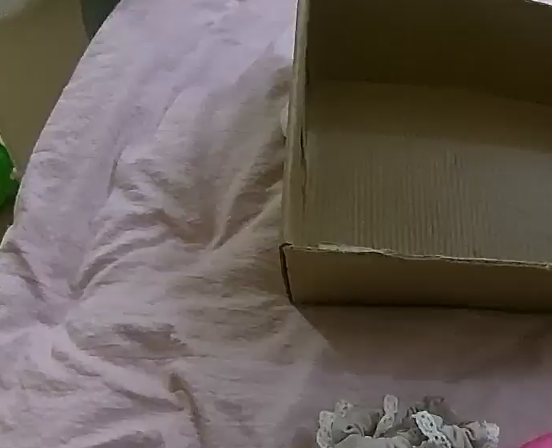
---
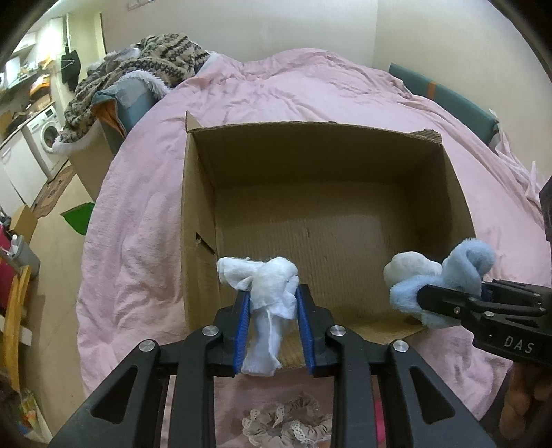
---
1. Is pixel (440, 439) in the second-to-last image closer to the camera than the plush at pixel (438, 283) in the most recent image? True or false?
False.
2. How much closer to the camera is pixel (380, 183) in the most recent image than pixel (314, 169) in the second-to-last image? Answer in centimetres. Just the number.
6.4
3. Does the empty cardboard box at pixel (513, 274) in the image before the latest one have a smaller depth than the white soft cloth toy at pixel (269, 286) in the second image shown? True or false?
False.
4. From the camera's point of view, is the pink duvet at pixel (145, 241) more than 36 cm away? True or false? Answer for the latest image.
False.
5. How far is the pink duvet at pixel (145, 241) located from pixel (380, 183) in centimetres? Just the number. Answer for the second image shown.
34.0
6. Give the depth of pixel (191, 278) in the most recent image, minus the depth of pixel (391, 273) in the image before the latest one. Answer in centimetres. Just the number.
-9.5
